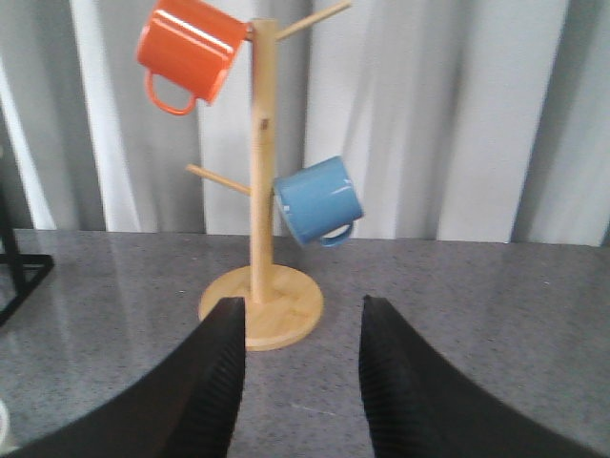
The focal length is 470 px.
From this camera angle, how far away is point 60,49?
0.568 metres

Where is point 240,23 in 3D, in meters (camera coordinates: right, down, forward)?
(-0.048, -0.153, 0.373)

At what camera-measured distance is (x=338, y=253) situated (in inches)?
24.22

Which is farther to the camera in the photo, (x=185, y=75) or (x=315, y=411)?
(x=315, y=411)

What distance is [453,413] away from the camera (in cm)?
6.7

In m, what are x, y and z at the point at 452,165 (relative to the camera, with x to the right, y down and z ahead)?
(0.191, -0.066, 0.598)

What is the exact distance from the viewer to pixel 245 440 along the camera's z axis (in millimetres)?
374

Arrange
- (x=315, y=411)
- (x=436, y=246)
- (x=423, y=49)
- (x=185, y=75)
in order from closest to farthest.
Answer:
(x=185, y=75) < (x=315, y=411) < (x=423, y=49) < (x=436, y=246)

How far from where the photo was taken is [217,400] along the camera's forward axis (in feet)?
0.286

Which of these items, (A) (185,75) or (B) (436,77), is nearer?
(A) (185,75)

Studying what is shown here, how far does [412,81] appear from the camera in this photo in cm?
54.6

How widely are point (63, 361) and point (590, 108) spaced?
62.3 cm

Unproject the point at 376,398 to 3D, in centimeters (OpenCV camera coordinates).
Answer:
(1.6, 3.8, 10.0)

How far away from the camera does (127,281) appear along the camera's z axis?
1.806 ft

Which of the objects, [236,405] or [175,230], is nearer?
[236,405]

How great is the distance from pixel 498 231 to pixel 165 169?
461mm

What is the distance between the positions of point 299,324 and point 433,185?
0.902ft

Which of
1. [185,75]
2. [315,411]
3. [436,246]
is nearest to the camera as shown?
[185,75]

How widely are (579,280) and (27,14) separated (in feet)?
2.349

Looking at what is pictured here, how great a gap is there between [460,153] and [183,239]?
37.7 centimetres

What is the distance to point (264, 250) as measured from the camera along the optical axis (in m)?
0.476

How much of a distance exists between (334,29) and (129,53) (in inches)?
9.30

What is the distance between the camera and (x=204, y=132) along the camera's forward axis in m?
0.604
